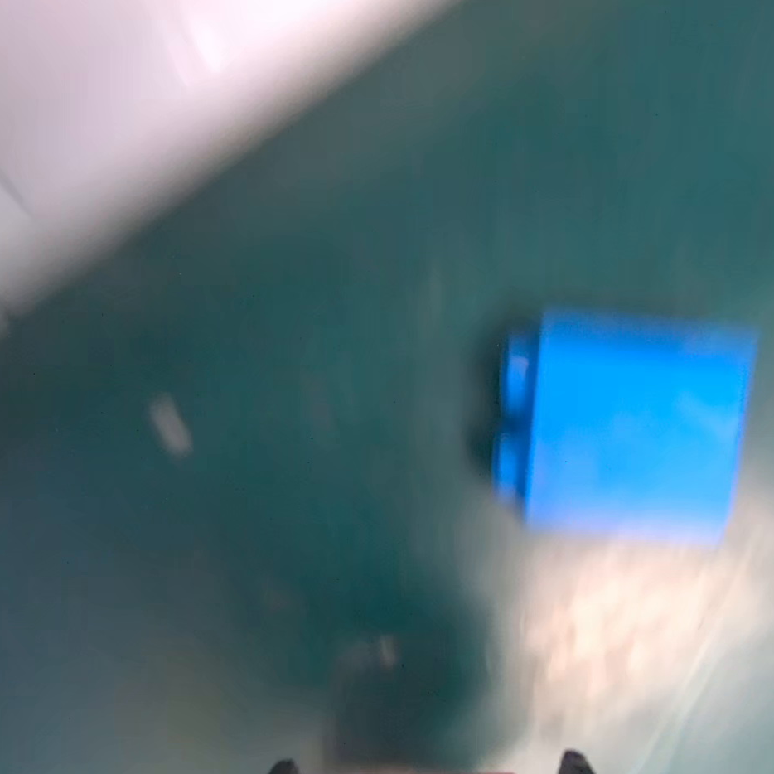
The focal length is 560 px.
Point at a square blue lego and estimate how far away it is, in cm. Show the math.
Pixel: (623, 395)
Edges: (503, 413), (740, 437)
Size in pixels = sqrt((740 - 503)^2 + (437 - 413)^2) = 238 px
Physical size ≈ 4.5 cm
Distance from the camera = focal length * physical size / size in pixels = 560 * 4.5 / 238 = 10.6 cm
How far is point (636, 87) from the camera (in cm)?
11.7
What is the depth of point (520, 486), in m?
0.113
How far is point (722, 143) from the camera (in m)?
0.119
